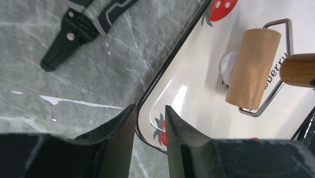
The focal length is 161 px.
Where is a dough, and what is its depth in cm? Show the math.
Position in the image: (227, 63)
Edges: (222, 80), (231, 52)
Span in pixels = √((231 - 222)² + (80 - 52)²) = 29 px
True span ≈ 4.3 cm
Depth = focal length · true span / span in pixels = 161 · 4.3 / 29 = 23.9 cm
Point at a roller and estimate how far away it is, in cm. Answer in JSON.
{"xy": [253, 69], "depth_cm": 19.3}
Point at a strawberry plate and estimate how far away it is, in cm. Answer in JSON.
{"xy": [193, 102], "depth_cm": 23.6}
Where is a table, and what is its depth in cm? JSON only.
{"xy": [74, 85], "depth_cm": 20.0}
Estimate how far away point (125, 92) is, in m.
0.215
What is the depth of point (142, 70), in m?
0.214
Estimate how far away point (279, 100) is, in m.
0.269
